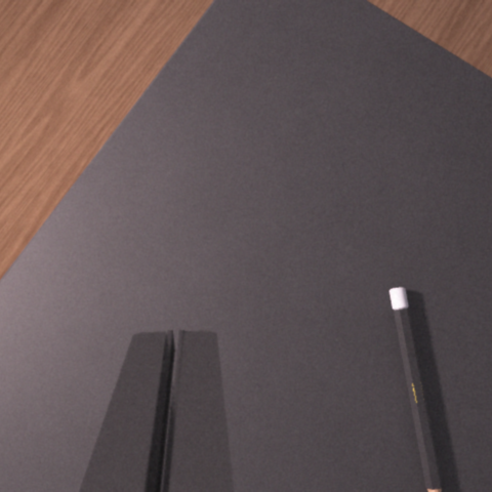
How far forward along the approach axis does the pencil near (415,390) sit relative to the gripper's fingertips?
A. 38.8 cm B. 9.3 cm C. 15.0 cm D. 24.1 cm
C

Does the pencil near (415,390) sit on the left-hand side of the gripper in this picture?
A. Yes B. No
B

How far to the left or right of where the gripper is pointing is pixel (157,330)?
A. right: 3.6 cm B. left: 3.6 cm
B

Is pixel (426,284) less than 67 cm from where the fingers end?
A. No B. Yes
B

how far do I still have to push forward to be even with pixel (157,330)
A. 18.3 cm B. 34.0 cm
A

